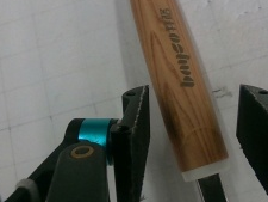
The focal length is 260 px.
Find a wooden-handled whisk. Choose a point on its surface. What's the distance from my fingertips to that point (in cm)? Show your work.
Where the fingertips would meet: pixel (188, 111), depth ≈ 11.2 cm
Wooden-handled whisk: pixel (178, 66), depth ≈ 10.6 cm
Ahead = object depth - fingertip depth = 10.6 - 11.2 = -0.6 cm
Right of the fingertips ≈ -0.5 cm
Down from the fingertips ≈ -1.9 cm
Distance = √(ahead² + right² + down²) = √((-0.6)² + (-0.5)² + (-1.9)²) = 2.1 cm
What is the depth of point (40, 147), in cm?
13.1
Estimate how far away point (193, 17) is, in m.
0.13
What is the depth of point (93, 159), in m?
0.06
